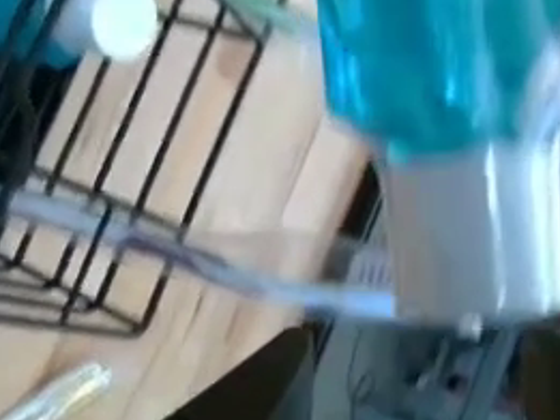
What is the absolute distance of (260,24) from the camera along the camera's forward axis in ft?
0.779

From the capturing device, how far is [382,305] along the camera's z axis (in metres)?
0.191

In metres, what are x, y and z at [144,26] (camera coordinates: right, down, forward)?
(-0.036, -0.050, 0.198)

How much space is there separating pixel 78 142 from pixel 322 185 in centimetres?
23.3

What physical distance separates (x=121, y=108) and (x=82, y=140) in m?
0.026

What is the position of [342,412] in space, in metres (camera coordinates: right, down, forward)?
(0.278, 0.889, 3.002)

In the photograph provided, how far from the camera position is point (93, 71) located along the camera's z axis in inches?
12.62

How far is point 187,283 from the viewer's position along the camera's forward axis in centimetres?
42.0

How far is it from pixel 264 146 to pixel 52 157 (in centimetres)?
15.9

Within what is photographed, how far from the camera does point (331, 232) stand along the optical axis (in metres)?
0.555

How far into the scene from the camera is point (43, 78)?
0.282 m

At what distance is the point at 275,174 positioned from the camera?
0.466m

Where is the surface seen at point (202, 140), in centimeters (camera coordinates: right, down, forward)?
(-4.1, -3.8, 39.3)

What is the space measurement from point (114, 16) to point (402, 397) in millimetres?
3365

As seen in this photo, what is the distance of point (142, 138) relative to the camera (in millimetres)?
356

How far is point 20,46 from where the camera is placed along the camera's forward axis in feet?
0.661

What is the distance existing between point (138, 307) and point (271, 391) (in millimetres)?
321
